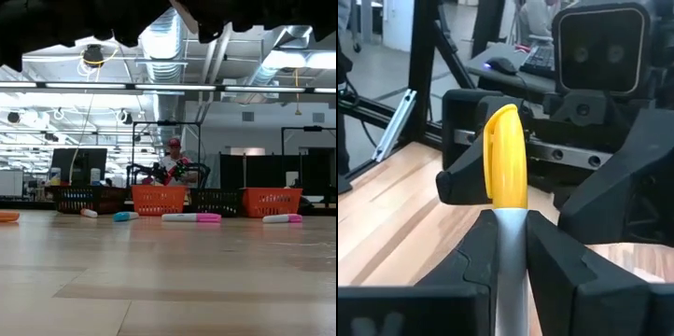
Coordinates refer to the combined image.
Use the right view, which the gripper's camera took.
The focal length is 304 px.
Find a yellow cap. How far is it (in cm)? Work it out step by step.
Position in the image: (504, 158)
Endpoints: (484, 158), (526, 156)
Size in the image = sqrt((526 - 484)**2 + (158 - 156)**2) = 42 px
Physical size ~ 1.6 cm
Distance from the camera = focal length * physical size / size in the image = 304 * 1.6 / 42 = 11.6 cm
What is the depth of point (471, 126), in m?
0.175
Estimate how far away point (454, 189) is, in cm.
15.4
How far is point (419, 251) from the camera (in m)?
0.398
